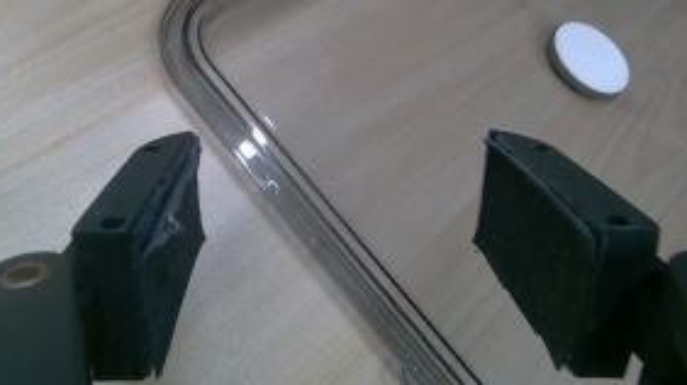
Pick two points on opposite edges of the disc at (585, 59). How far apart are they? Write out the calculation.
Real size: about 3.4 cm
Edge pixels: (554, 34), (622, 89)
Apparent size = sqrt((622 - 554)^2 + (89 - 34)^2) = 87 px
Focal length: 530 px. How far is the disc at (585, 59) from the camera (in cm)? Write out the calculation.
Distance from the camera = focal length * real size / apparent size = 530 * 3.4 / 87 = 20.7 cm
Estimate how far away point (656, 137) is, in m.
0.212
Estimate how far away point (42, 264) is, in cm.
6.9
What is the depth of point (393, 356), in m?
0.139
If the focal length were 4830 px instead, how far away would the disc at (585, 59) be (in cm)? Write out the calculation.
Distance from the camera = focal length * real size / apparent size = 4830 * 3.4 / 87 = 188.8 cm
